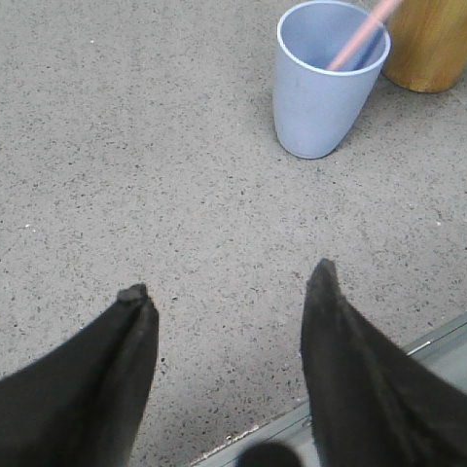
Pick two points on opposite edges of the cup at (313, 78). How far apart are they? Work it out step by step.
Physical span ≈ 7.1 cm
Opposite edges: (273, 76), (374, 83)
Span in the image = √((374 - 273)² + (83 - 76)²) = 101 px
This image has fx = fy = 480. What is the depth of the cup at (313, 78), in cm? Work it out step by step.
Distance from the camera = focal length × physical span / span in the image = 480 × 7.1 / 101 = 33.7 cm
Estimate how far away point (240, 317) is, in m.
0.329
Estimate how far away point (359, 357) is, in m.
0.088
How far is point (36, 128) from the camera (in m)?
0.410
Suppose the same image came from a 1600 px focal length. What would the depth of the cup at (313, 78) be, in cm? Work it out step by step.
Distance from the camera = focal length × physical span / span in the image = 1600 × 7.1 / 101 = 112.5 cm
